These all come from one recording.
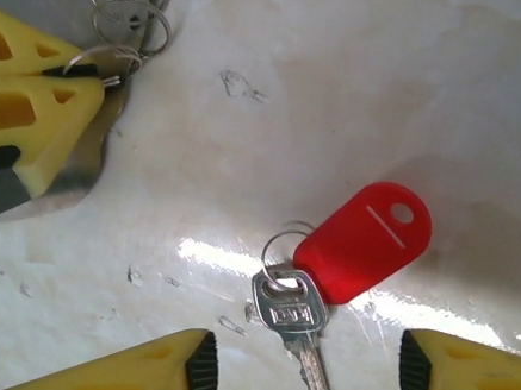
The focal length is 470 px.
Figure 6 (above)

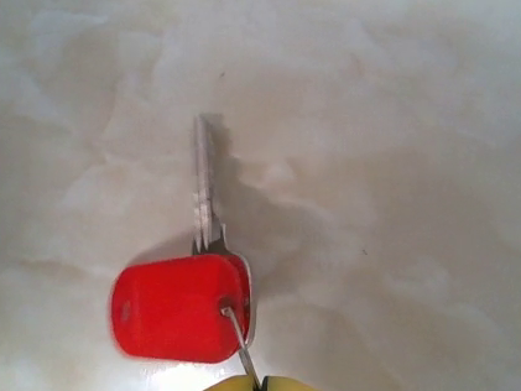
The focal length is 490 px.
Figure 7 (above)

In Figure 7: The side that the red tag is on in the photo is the left.
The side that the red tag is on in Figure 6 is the right.
